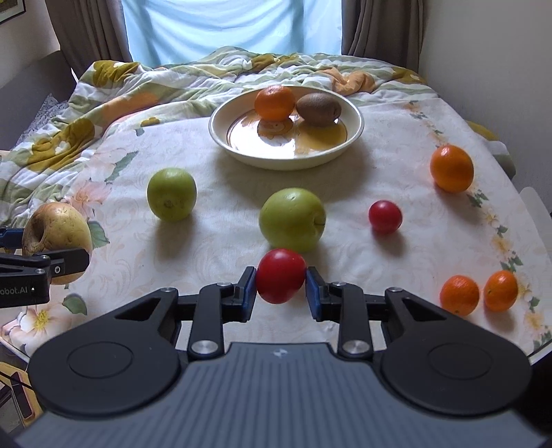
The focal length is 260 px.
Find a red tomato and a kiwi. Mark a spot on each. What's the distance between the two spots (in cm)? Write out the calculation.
Red tomato: at (280, 276), depth ≈ 12.5 cm
Kiwi: at (319, 109), depth ≈ 30.5 cm
Offset in the image plane ≈ 17.0 cm
Depth offset = 30.5 - 12.5 = 18.0 cm
Straight-line distance = √(offset in the image plane² + depth offset²) = √(17.0² + 18.0²) = 24.8 cm
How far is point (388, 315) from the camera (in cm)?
7.8
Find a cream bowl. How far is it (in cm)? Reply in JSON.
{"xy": [355, 128], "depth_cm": 29.2}
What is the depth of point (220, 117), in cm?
32.4
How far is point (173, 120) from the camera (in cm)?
69.2
